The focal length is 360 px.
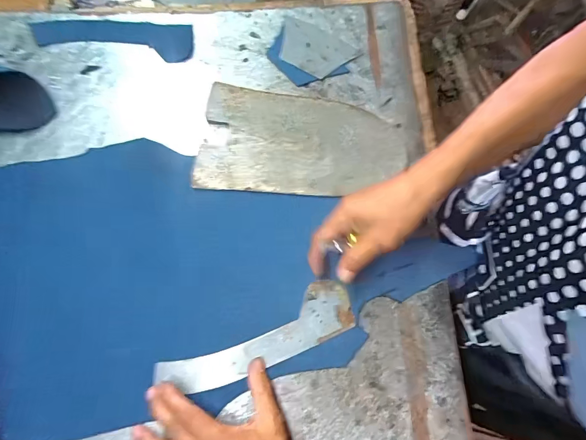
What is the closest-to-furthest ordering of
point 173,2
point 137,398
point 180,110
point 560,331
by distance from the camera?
point 560,331
point 137,398
point 180,110
point 173,2

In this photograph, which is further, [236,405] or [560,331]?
[236,405]

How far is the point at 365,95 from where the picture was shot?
1.607ft

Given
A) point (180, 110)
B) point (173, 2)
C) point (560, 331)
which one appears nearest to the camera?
point (560, 331)

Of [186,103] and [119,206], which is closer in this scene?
[119,206]

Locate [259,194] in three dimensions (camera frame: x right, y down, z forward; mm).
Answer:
(-41, -32, 441)

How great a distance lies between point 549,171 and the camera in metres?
0.300

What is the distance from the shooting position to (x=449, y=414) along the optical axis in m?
0.379

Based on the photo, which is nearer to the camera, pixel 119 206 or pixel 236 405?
pixel 236 405

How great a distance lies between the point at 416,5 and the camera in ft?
5.056

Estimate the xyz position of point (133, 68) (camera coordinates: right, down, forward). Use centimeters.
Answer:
(-21.9, -20.8, 49.7)

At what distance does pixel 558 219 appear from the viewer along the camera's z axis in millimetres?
285

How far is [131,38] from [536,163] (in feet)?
1.735

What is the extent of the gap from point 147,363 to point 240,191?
21.6cm

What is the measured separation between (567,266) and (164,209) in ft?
1.292

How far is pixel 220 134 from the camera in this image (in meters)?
0.464

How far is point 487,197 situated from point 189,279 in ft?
1.370

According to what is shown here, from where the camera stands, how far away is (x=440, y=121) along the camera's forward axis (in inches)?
61.74

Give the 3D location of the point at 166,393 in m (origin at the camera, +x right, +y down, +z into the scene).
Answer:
(-0.119, 0.164, 0.340)

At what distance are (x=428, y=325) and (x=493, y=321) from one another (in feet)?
0.222

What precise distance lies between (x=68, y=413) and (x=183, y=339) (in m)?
0.130

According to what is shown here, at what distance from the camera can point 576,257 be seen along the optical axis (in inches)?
9.96

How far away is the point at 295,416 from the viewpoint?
374 mm
